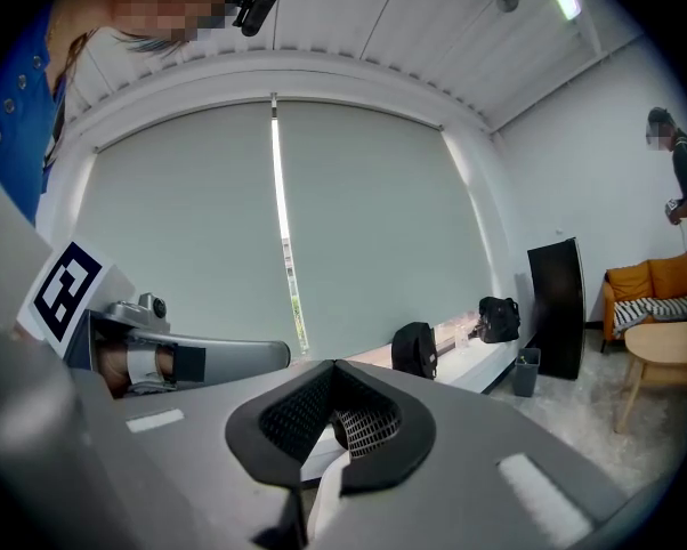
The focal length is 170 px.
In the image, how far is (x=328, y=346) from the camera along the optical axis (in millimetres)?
873

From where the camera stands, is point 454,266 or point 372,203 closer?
point 372,203

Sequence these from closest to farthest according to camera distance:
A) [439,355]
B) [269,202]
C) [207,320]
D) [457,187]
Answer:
1. [207,320]
2. [269,202]
3. [439,355]
4. [457,187]

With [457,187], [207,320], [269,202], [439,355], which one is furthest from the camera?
[457,187]

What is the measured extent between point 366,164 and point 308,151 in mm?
408

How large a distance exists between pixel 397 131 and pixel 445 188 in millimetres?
664

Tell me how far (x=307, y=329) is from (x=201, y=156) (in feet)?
4.04

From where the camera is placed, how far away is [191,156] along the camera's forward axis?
73.2 centimetres

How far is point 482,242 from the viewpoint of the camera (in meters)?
1.41

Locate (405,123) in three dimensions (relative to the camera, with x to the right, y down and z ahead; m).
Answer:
(0.615, -1.457, 1.312)

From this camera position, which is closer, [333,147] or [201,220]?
[201,220]

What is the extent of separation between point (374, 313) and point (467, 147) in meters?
1.92

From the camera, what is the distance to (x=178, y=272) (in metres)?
0.68

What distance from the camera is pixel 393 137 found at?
121.8 centimetres

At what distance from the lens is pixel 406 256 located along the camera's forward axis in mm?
1087

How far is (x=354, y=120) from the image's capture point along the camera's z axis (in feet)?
3.69

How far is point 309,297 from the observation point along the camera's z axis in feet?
2.87

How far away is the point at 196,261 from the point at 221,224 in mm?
236

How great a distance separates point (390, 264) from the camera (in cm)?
104.3

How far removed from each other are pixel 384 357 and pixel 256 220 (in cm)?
116.8

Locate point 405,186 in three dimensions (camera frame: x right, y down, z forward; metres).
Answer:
(0.465, -0.653, 1.168)

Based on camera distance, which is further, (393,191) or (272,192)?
(393,191)

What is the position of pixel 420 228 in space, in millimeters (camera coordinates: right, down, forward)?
(547, -326, 1155)
